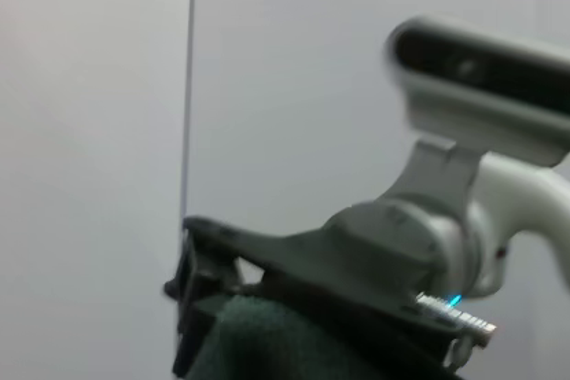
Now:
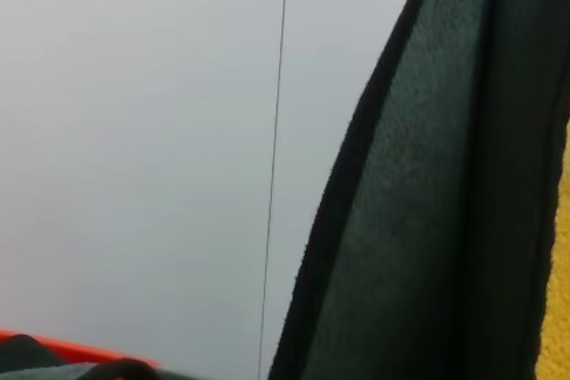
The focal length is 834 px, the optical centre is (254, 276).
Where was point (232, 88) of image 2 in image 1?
out of view
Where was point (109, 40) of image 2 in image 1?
out of view
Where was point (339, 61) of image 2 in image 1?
[13, 200]
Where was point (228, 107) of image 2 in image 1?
out of view
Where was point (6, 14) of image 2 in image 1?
out of view
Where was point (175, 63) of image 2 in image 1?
out of view
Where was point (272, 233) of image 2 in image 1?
out of view
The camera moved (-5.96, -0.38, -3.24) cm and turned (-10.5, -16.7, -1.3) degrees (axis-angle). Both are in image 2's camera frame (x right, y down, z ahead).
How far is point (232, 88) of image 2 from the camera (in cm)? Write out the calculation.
Match in image 1: out of view, so can't triangulate
Depth by eye ≈ 58.0 cm
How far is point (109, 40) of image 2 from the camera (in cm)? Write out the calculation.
Match in image 1: out of view, so can't triangulate
Depth by eye ≈ 50.3 cm
